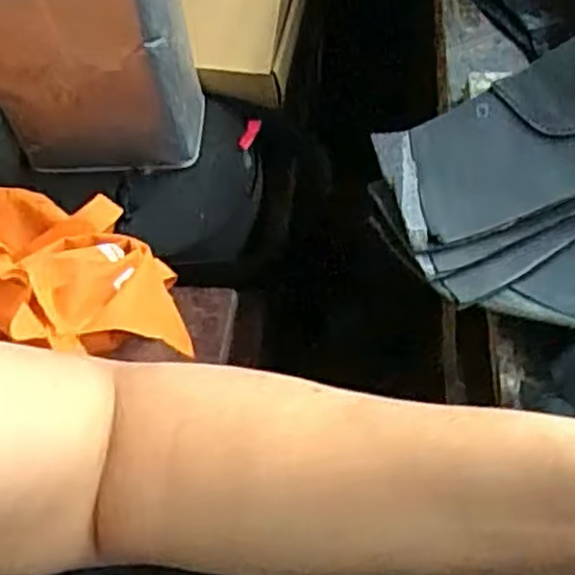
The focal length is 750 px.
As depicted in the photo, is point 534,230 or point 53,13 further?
point 53,13

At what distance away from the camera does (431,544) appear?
269mm

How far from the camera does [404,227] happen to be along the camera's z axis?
1.190ft

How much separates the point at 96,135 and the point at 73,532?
0.446 metres

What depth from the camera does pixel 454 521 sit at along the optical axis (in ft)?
0.861

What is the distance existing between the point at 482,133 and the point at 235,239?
0.338 meters

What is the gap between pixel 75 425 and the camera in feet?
0.975

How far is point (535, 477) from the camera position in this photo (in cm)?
24.7

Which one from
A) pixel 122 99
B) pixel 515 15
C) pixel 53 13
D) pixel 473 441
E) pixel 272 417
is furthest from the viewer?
pixel 122 99

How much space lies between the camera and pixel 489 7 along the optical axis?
0.505 m

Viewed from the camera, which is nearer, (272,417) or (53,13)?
(272,417)

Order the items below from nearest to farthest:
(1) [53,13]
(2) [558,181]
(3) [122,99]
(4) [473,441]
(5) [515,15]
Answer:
1. (4) [473,441]
2. (2) [558,181]
3. (5) [515,15]
4. (1) [53,13]
5. (3) [122,99]

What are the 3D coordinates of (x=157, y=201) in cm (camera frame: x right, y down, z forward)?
(-11.6, -8.0, 70.4)

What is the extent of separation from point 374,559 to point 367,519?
17 mm

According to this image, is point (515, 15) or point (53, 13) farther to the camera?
point (53, 13)

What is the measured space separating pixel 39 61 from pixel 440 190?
0.385 meters

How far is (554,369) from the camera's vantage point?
13.19 inches

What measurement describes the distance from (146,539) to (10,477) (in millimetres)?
65

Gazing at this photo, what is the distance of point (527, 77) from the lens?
1.263 feet

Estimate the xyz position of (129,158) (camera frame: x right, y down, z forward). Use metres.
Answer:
(-0.144, -0.121, 0.715)

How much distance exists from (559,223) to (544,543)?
0.172 meters

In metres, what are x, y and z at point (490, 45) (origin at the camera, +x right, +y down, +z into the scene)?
(0.138, -0.165, 0.489)

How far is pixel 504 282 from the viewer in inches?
13.92
